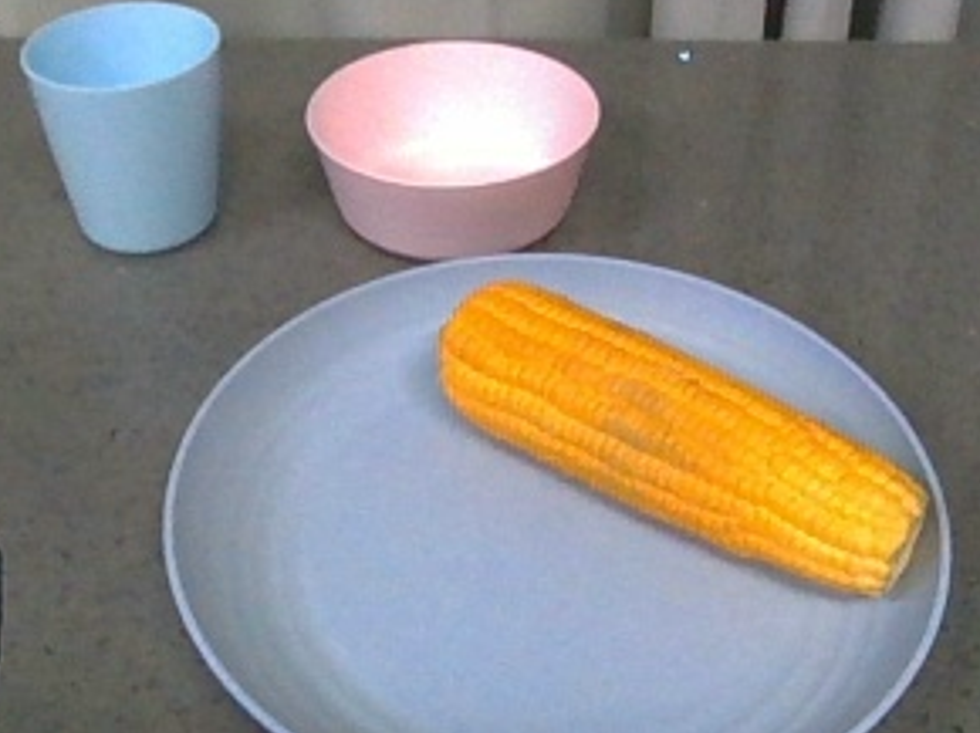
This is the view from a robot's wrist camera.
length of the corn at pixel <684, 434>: 6.1 inches
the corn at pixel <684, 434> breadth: 1.9 inches
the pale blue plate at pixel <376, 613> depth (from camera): 15.2 inches
